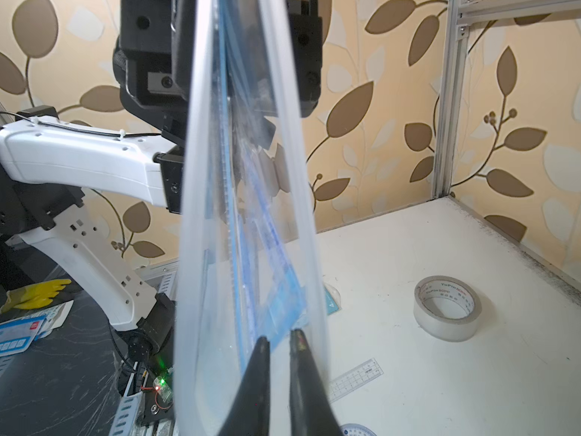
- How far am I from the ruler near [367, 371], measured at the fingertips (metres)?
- around 0.403 m
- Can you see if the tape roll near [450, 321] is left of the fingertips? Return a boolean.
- false
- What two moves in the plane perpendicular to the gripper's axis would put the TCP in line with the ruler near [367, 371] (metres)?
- 0.149 m right and 0.320 m down
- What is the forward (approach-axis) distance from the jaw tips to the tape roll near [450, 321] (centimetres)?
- around 22.3 cm
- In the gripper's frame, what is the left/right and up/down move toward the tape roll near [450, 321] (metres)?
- 0.276 m right and 0.244 m down
